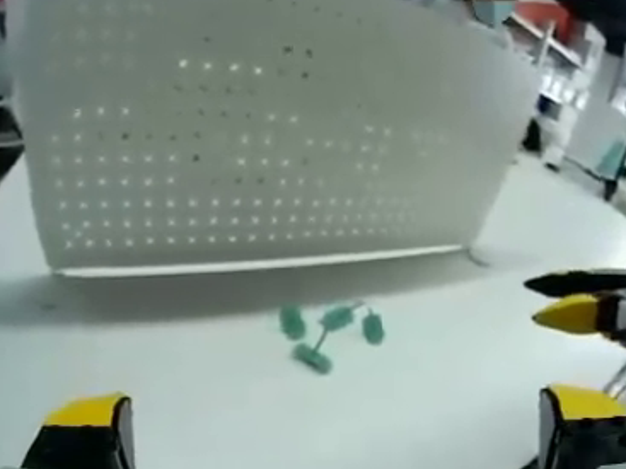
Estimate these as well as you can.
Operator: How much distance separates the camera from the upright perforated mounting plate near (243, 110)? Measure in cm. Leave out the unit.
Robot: 35.7
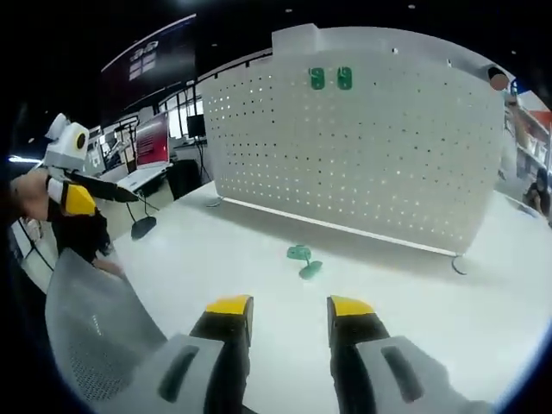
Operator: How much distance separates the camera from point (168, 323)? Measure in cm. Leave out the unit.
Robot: 20.2
